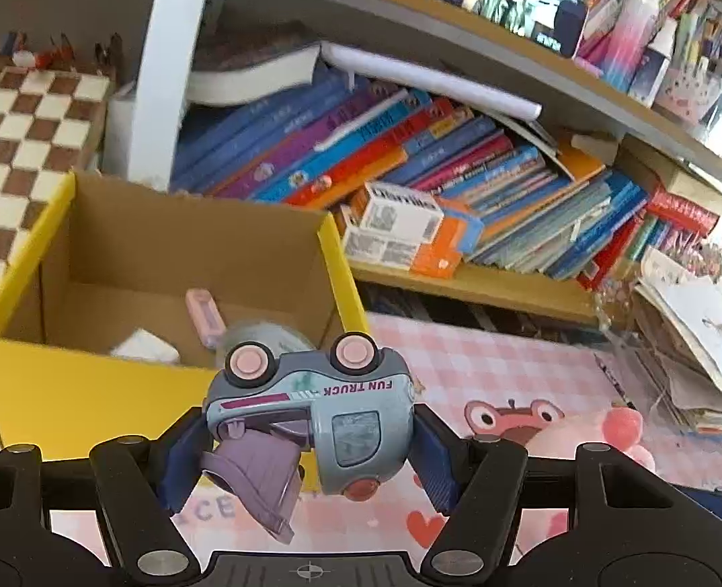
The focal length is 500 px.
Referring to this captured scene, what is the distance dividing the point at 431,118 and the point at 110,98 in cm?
34.8

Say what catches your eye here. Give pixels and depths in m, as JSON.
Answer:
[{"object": "toy truck", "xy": [317, 408], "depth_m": 0.122}]

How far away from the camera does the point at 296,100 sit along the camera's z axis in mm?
499

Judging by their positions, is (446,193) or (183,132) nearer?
(183,132)

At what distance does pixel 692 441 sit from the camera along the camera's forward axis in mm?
579

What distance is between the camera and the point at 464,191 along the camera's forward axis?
1.940 ft

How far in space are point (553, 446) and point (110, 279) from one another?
404 mm

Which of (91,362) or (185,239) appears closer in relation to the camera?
(91,362)

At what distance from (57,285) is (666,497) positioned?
435 mm

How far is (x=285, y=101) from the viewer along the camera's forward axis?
19.60 inches

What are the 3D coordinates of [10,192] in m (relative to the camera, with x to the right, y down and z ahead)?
(-0.298, -0.088, 0.347)

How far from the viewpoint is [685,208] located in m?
0.703

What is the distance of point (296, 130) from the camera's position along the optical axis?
0.516 meters

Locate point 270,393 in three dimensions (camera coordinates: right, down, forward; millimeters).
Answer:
(-23, 25, 124)

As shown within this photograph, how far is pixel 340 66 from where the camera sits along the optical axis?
0.394 meters

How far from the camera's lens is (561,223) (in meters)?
0.654

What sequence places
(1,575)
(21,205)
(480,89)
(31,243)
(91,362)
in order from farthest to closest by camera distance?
(480,89), (21,205), (31,243), (91,362), (1,575)

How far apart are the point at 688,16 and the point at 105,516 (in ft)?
2.398
